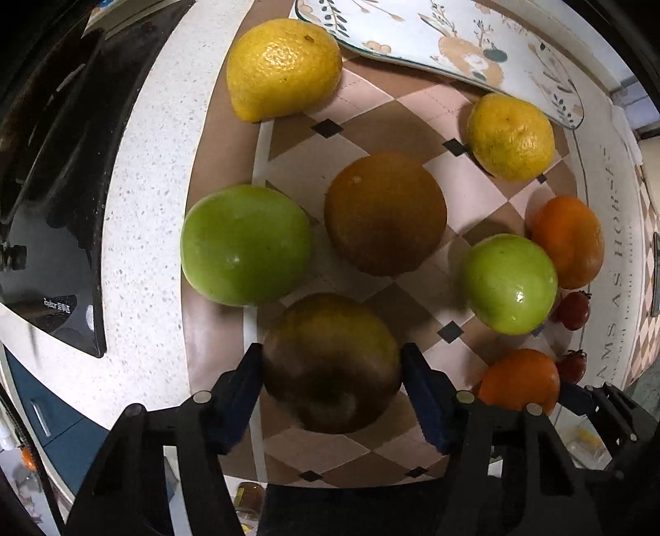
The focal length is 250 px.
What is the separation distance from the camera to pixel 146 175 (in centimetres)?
13.2

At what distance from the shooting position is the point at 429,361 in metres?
0.143

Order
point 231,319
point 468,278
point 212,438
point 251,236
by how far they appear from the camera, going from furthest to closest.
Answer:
point 231,319 → point 468,278 → point 251,236 → point 212,438

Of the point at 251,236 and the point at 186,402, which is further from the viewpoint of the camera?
the point at 251,236

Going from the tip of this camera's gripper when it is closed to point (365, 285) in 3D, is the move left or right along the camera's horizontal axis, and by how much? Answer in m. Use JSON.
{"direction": "right", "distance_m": 0.019}

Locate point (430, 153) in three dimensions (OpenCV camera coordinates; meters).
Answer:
(0.061, -0.078, 0.135)

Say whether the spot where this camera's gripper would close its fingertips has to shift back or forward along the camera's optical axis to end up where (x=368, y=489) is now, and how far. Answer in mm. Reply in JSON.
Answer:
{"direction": "forward", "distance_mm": 19}

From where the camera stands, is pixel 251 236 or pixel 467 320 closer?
pixel 251 236

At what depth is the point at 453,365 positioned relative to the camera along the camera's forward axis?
0.144m

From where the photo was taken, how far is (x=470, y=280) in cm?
11.2

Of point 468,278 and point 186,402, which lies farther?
point 468,278

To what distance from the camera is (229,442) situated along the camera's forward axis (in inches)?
2.48

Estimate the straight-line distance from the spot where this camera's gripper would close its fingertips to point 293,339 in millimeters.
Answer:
39

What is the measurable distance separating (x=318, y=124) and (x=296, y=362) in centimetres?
13.1

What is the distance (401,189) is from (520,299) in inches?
3.00

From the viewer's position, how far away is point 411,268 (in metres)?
0.106

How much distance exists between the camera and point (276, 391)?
9.7cm

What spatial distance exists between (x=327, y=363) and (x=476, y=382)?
0.123 metres

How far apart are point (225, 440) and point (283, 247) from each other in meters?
0.073

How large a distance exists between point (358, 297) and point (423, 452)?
131 mm

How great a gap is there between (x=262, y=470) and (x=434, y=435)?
5.96 inches

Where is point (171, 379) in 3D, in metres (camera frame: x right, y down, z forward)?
(-0.112, 0.070, 0.142)

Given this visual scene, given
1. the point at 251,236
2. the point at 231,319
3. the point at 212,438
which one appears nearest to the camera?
the point at 212,438

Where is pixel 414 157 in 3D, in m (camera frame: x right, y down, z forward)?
(0.050, -0.074, 0.135)

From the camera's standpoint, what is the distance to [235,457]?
146mm

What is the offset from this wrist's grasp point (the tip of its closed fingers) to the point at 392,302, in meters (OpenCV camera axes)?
(0.035, -0.022, 0.010)

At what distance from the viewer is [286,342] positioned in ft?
0.317
